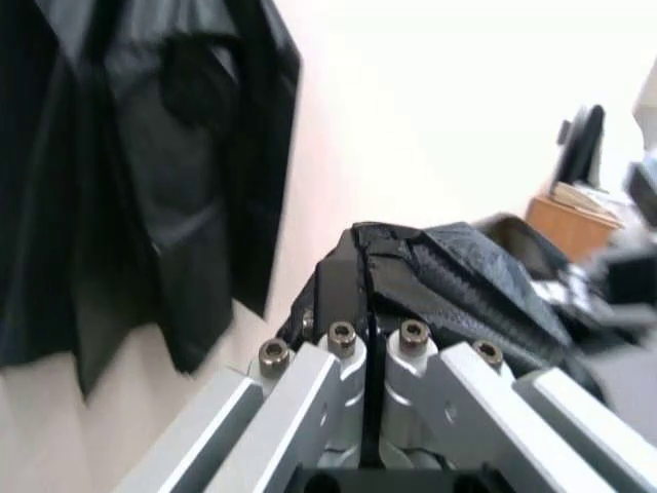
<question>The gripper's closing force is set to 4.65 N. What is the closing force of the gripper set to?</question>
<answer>The gripper's closing force is set to 4.65 N.</answer>
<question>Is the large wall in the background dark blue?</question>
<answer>No, it is pale.</answer>
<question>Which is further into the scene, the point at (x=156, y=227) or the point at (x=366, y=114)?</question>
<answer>point at (x=366, y=114)</answer>
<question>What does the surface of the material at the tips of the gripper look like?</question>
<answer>Shiny and wrinkled</answer>
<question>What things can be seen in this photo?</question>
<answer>There are metal gripper fingers with bolts, glossy black material at their tips, a dark sheet-like item hanging on the left, a pale wall, and a blurry orange-brown object with other clutter on the right.</answer>
